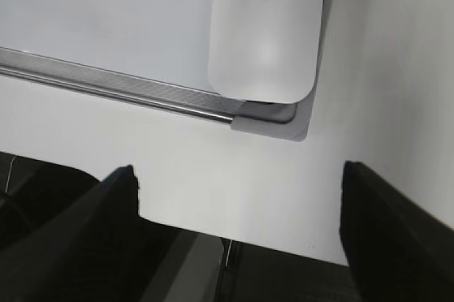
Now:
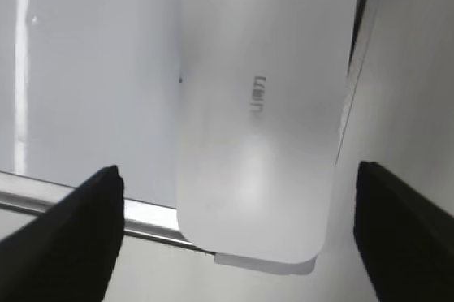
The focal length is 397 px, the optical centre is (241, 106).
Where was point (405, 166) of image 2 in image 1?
[371, 58]
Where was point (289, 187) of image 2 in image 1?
[289, 36]
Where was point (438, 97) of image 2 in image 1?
[391, 5]
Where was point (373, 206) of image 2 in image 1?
on the gripper
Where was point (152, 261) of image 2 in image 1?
[178, 142]
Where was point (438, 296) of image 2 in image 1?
on the gripper
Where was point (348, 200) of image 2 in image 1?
[330, 86]
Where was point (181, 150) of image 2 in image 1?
[215, 12]
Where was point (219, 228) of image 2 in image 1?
[239, 72]
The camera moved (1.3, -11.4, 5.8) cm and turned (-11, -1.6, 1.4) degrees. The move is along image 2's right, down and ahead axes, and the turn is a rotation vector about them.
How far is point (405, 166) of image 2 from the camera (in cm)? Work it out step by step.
Match in image 1: (371, 58)
Lens distortion: small
With the camera's turn undone = (371, 58) rotated by (11, 1.6, -1.4) degrees = (387, -27)
Shift in y = -27 - 166 = -193 px
Pixels from centre = -27 - 106 = -133 px
Depth = (focal length · move down - pixels from centre · move ahead) / shift = (397 · (-11.4) - (-133) · 5.8) / (-193) = (-4525.8 - (-771.4)) / (-193) = -3754.4 / (-193) = 19.5 cm
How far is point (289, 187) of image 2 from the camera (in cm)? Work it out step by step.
Match in image 1: (289, 36)
Lens distortion: small
With the camera's turn undone = (289, 36) rotated by (11, 1.6, -1.4) degrees = (300, -48)
Shift in y = -48 - 187 = -235 px
Pixels from centre = -48 - 106 = -154 px
Depth = (focal length · move down - pixels from centre · move ahead) / shift = (397 · (-11.4) - (-154) · 5.8) / (-235) = (-4525.8 - (-893.2)) / (-235) = -3632.6 / (-235) = 15.5 cm
